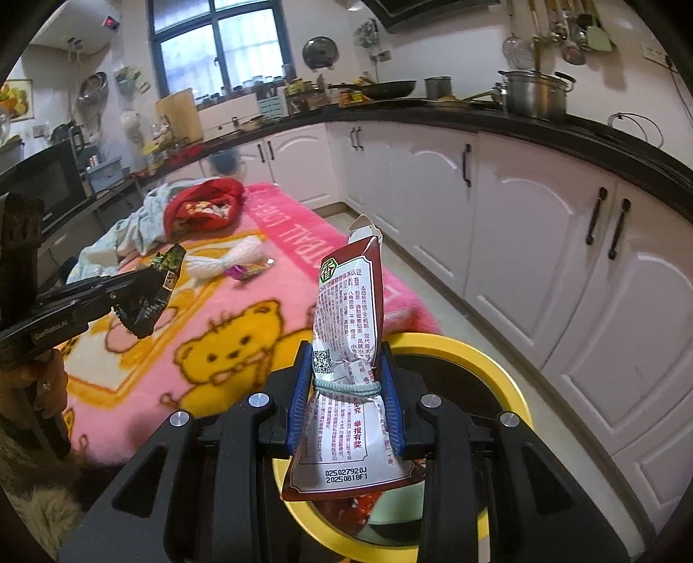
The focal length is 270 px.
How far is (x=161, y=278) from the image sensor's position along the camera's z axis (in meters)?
0.156

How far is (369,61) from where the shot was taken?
61.01 inches

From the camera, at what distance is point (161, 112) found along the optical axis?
1.349 metres

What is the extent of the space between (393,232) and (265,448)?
1.278m

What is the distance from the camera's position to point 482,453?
2.37 inches

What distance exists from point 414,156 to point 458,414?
3.134 ft

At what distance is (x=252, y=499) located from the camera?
0.042 m

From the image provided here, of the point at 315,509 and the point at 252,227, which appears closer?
the point at 315,509

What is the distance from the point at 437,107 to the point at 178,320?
0.907 metres

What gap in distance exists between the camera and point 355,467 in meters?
0.075

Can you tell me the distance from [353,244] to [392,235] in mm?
1217

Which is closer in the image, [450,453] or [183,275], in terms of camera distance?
[450,453]

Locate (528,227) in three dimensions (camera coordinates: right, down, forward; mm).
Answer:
(446, -139, 523)

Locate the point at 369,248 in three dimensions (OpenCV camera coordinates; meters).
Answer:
(0.011, -0.016, 0.120)

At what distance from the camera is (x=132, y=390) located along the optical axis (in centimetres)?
24.4

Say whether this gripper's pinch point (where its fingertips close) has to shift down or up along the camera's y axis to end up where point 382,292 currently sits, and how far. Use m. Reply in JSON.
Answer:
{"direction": "up", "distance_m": 0.033}

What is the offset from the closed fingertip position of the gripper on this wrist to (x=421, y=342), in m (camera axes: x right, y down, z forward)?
(0.094, 0.035, 0.184)

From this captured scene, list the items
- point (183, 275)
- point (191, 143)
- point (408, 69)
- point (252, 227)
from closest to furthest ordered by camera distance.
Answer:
point (183, 275)
point (252, 227)
point (408, 69)
point (191, 143)

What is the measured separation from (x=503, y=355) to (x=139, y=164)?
2463 millimetres

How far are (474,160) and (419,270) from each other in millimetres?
639

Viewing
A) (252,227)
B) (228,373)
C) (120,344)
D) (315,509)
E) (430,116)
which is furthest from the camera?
(430,116)

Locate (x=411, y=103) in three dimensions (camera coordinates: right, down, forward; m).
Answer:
(0.333, -0.900, 1.072)

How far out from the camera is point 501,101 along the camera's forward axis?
2.389ft

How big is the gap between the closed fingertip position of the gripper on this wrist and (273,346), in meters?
0.176

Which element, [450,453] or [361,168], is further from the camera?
[361,168]

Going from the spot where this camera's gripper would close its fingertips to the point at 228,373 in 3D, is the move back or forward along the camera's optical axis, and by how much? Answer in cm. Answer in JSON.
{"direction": "forward", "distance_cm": 13.0}

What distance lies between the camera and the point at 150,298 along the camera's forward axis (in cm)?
15.0
